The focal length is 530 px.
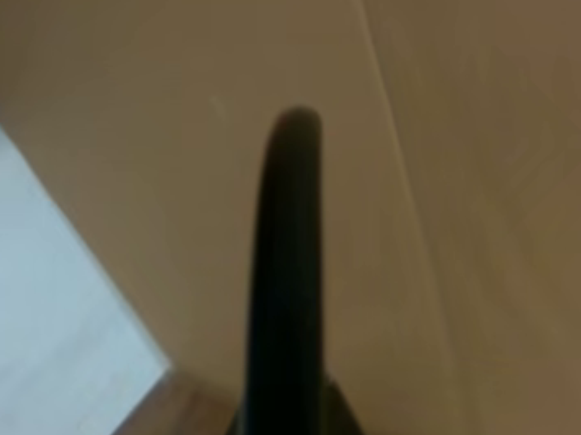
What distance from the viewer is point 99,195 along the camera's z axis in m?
0.480

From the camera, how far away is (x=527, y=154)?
0.261 meters

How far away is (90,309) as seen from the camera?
586 mm

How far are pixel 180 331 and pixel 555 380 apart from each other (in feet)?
1.215

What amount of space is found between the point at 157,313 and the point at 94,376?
4.30 inches

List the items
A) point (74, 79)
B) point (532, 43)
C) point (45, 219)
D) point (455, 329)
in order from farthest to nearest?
point (45, 219) → point (74, 79) → point (455, 329) → point (532, 43)

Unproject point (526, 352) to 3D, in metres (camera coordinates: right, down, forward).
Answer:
(0.152, 0.087, 0.342)

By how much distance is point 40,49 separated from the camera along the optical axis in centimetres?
39.4

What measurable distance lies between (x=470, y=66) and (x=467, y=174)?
0.060 metres

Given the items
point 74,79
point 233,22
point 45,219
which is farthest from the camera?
point 45,219

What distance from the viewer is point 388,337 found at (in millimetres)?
401

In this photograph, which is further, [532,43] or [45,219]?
[45,219]

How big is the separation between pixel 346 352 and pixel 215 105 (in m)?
0.227

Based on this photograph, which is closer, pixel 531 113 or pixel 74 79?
pixel 531 113

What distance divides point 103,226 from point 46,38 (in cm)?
19.2

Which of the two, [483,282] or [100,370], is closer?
[483,282]

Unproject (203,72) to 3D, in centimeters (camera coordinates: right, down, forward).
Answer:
(-5.4, -8.9, 32.9)

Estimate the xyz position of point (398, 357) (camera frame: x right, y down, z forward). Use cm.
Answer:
(8.4, 11.0, 41.5)

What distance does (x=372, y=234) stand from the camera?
1.120ft

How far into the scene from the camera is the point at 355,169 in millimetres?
316

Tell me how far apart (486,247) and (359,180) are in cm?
8.3

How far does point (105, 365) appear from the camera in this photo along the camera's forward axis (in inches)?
23.70

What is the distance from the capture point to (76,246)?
57.1cm
